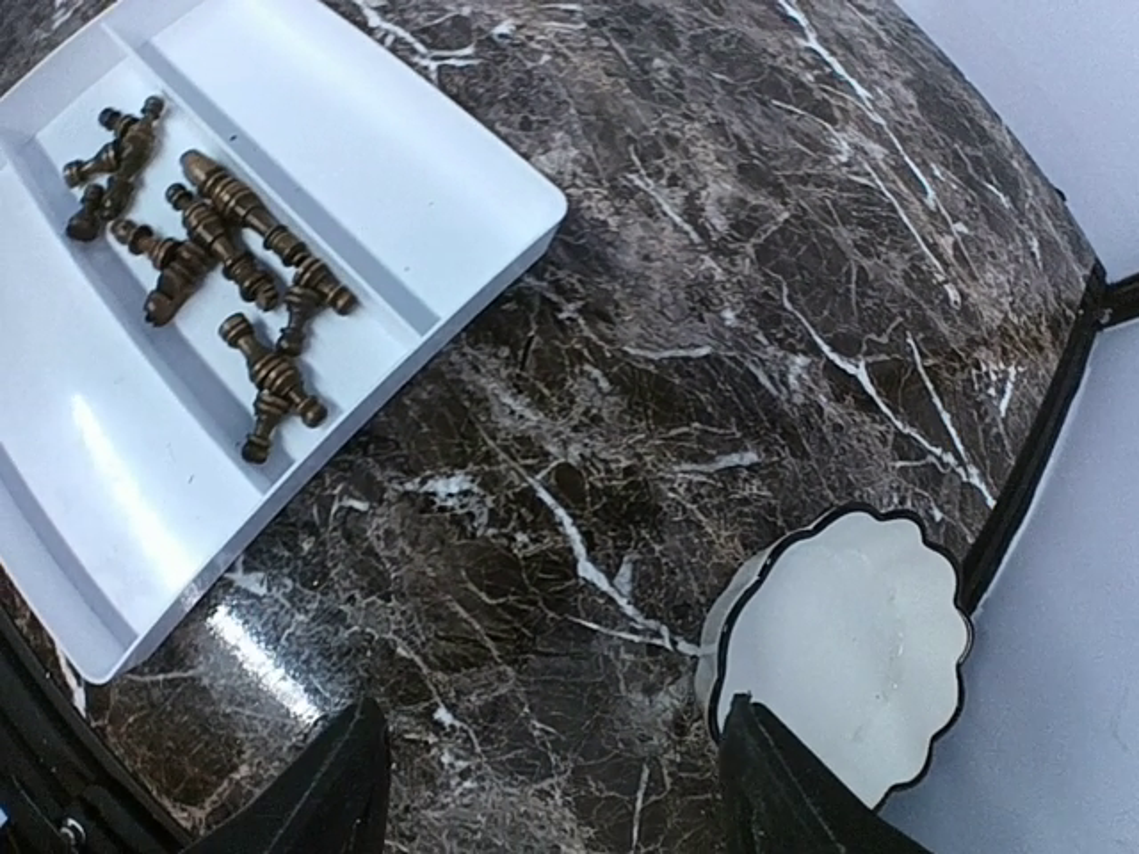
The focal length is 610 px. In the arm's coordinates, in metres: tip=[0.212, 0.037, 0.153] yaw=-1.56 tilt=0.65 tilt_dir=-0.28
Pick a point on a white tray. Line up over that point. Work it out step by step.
White tray: pixel (132, 499)
Where the gripper would land: (481, 619)
Error right in the image ≈ -0.151 m
Error up in the image ≈ 0.044 m
Image right, in the arm's axes = (cos(yaw), sin(yaw)) = (cos(-1.56), sin(-1.56)) = (0.011, -1.000)
Image up, in the arm's axes = (-sin(yaw), cos(yaw)) = (1.000, 0.011)
Move = error right · image right + error up · image up = -0.151 · (0.011, -1.000) + 0.044 · (1.000, 0.011) = (0.042, 0.151) m
Target = tip + move = (0.212, 0.037) + (0.042, 0.151) = (0.254, 0.188) m
Distance to move = √(0.042² + 0.151²) = 0.157 m
Lined up before moving (within 0.02 m)? 0.157 ≥ 0.02, so no
